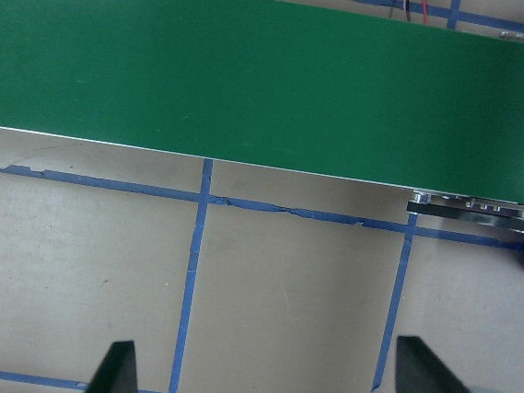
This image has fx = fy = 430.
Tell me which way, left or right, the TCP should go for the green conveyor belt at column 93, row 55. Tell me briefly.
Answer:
Left, I think.
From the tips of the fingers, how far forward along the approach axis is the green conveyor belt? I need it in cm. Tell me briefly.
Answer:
24.5 cm from the fingertips.
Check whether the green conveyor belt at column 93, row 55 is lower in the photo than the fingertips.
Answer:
No.
